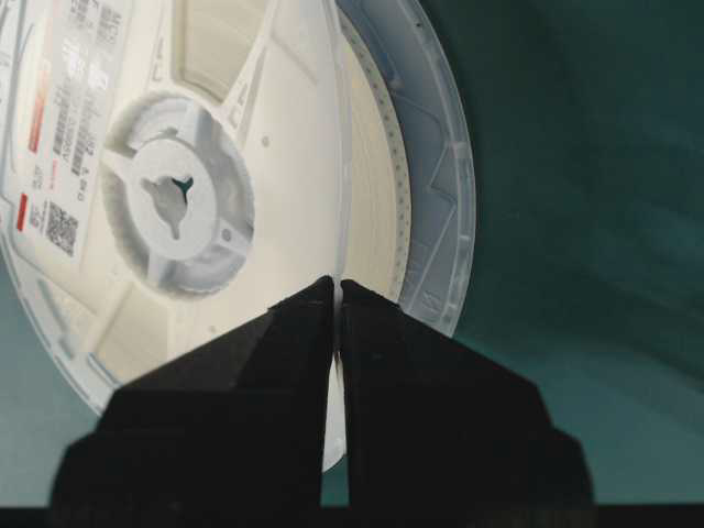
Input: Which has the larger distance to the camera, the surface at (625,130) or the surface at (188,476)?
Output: surface at (625,130)
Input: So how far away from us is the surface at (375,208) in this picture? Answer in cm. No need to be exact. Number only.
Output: 17
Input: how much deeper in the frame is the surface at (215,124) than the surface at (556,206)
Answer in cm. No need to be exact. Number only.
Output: 3
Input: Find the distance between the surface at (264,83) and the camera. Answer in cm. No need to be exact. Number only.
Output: 17
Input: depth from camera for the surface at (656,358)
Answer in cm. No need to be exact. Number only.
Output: 15
